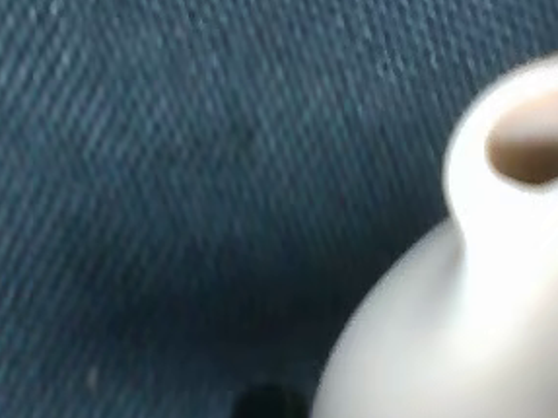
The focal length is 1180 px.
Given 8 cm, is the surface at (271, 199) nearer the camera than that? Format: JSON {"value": false}
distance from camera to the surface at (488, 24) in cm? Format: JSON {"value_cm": 14.3}
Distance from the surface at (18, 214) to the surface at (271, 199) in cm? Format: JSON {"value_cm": 3.3}
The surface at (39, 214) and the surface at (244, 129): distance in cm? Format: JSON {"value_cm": 2.9}
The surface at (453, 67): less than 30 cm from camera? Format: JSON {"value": true}
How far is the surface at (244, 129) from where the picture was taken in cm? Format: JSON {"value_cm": 14.8}
